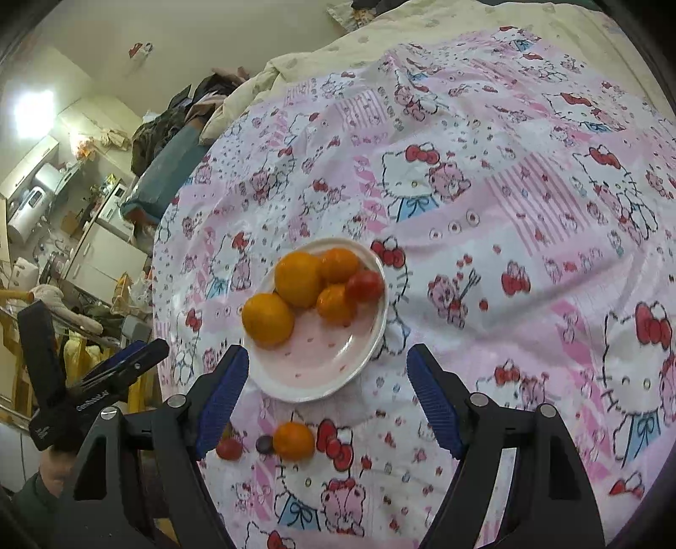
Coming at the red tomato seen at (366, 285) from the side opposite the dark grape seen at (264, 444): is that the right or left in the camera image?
right
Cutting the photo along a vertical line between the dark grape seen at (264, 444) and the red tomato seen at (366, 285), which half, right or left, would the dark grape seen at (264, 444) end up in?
left
